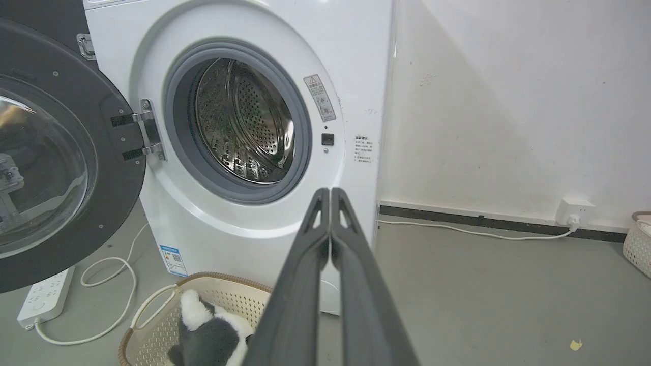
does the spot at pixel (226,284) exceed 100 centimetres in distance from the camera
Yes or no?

no

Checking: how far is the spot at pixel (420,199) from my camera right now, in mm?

1005 millimetres

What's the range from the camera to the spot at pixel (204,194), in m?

0.597 metres

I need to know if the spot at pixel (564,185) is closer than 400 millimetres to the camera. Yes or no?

no

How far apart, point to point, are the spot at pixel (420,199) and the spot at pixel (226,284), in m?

0.766 metres

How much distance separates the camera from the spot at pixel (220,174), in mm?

627 millimetres

